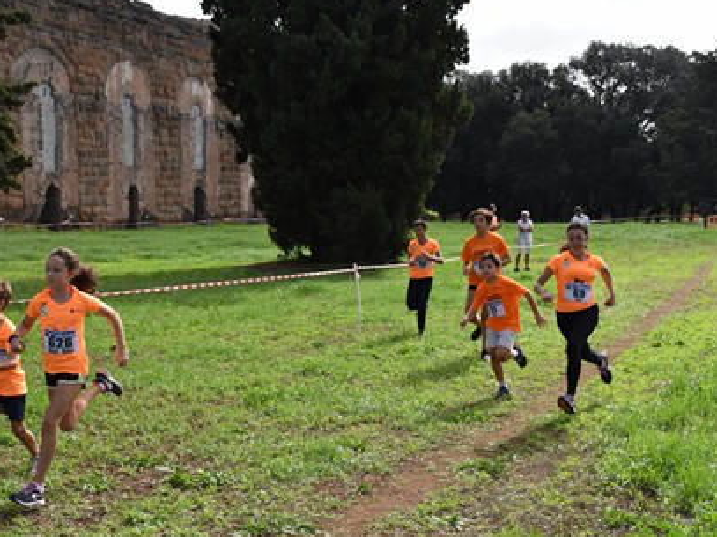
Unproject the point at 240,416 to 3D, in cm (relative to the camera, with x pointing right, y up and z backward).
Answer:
(-115, -144, -767)

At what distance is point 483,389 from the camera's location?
8718 millimetres

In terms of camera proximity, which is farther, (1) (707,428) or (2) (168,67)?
(2) (168,67)

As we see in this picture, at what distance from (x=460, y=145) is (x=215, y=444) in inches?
2563

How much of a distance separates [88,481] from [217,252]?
23.8m

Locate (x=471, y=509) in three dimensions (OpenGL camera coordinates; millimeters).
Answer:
(757, -1625, -5355)

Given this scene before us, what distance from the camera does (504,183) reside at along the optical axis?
68574 mm

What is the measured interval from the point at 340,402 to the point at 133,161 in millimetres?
46716

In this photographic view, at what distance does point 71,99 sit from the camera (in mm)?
46845

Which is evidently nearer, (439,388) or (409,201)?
(439,388)

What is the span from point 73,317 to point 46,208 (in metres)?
43.1

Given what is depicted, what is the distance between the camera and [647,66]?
235ft

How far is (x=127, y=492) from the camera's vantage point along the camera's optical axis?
18.8 ft

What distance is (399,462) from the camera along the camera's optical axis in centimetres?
637

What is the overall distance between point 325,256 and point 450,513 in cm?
1852

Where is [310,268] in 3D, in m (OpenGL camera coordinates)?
(-1.38, 0.00, -22.74)

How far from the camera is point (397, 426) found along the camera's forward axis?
7.32 meters

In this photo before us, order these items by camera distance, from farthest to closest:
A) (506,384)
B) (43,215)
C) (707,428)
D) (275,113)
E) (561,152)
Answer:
(561,152) → (43,215) → (275,113) → (506,384) → (707,428)

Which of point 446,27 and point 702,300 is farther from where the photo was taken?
point 446,27

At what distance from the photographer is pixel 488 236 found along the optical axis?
10710 mm

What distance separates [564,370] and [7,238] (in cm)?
3106

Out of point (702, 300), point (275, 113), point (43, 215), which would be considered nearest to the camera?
point (702, 300)

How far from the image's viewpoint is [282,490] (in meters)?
5.74
